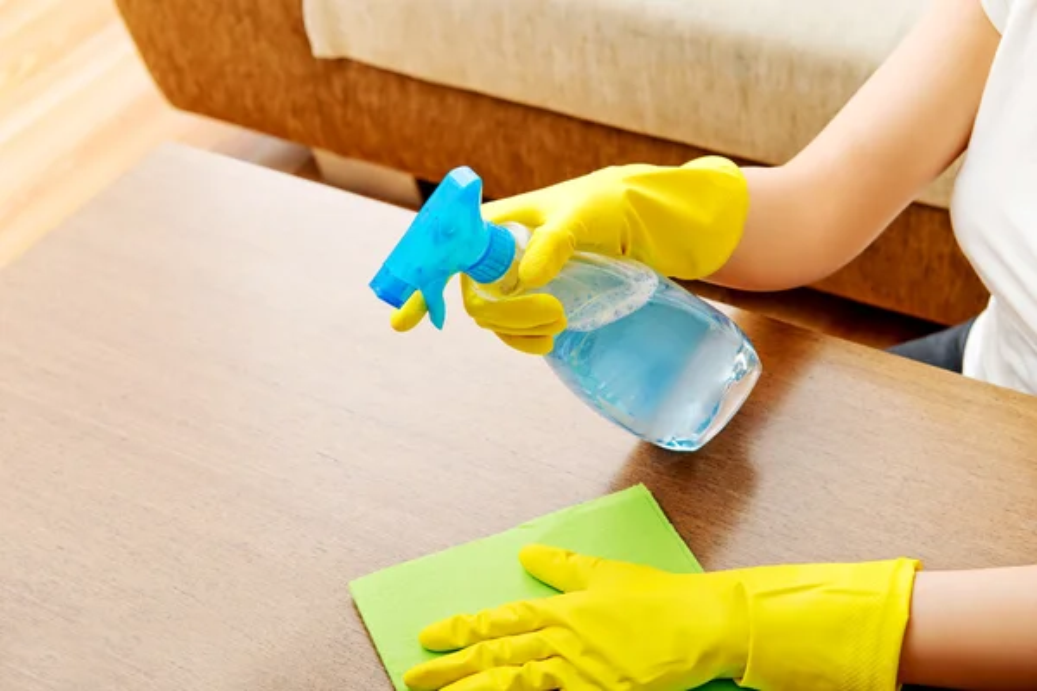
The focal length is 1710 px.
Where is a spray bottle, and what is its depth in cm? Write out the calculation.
Position in the image: (605, 320)
Edges: (412, 223), (740, 403)
Apparent size = √((740 − 412)² + (403 − 223)²) = 374 px
True size ≈ 24.0 cm
Distance from the camera = focal length × true size / apparent size = 1710 × 24.0 / 374 = 109.7 cm
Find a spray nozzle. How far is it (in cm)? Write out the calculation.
Position in the image: (445, 247)
Edges: (393, 304), (481, 180)
Apparent size = √((481 − 393)² + (304 − 180)²) = 152 px
True size ≈ 8.8 cm
Distance from the camera = focal length × true size / apparent size = 1710 × 8.8 / 152 = 99.0 cm
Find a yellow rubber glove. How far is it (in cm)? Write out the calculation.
Position in the image: (607, 225)
Edges: (393, 325), (742, 180)
Apparent size = √((742 − 393)² + (325 − 180)²) = 378 px
True size ≈ 24.9 cm
Distance from the camera = focal length × true size / apparent size = 1710 × 24.9 / 378 = 112.6 cm
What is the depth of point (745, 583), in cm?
104.0
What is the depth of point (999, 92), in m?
1.18
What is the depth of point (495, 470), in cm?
114.1
